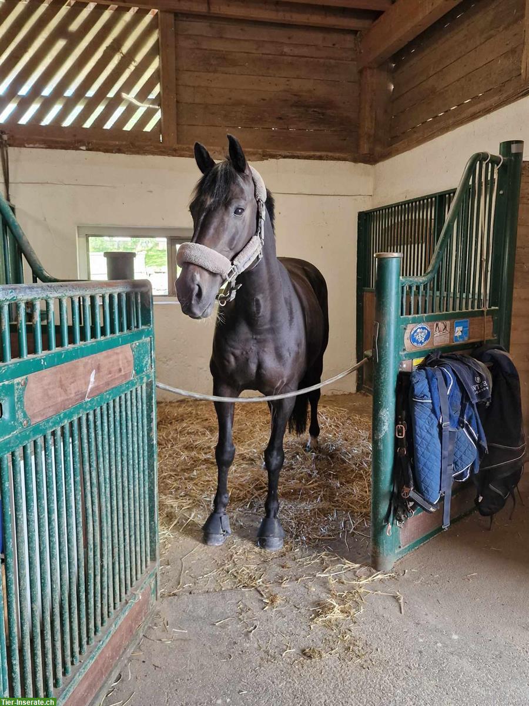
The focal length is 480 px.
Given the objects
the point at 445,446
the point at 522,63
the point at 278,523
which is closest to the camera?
the point at 445,446

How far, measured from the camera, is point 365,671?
1.38 m

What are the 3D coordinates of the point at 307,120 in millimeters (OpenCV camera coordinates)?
(403, -2198, 4562)

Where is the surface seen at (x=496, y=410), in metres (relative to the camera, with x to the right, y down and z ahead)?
(0.99, 0.25, 2.05)

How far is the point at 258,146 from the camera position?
4469 mm

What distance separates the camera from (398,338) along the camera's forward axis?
183 cm

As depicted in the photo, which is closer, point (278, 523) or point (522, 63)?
point (278, 523)

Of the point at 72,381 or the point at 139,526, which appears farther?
the point at 139,526

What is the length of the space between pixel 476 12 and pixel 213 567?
3.91m

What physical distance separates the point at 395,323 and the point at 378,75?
3.77 metres

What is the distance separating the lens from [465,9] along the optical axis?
348cm

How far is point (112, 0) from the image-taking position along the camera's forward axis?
3.91 metres

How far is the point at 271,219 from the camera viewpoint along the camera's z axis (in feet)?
6.82

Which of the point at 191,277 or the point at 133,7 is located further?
the point at 133,7

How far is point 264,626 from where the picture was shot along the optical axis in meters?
1.58

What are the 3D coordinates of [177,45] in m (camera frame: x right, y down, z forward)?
(-0.77, -2.70, 4.23)

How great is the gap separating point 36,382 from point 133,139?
3769 millimetres

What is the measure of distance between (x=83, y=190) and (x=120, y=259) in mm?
804

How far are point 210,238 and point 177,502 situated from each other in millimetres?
1505

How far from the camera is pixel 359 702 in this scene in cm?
128

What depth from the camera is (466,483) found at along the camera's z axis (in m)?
2.31

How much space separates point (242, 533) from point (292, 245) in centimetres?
305

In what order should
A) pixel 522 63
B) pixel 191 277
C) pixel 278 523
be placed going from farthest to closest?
1. pixel 522 63
2. pixel 278 523
3. pixel 191 277
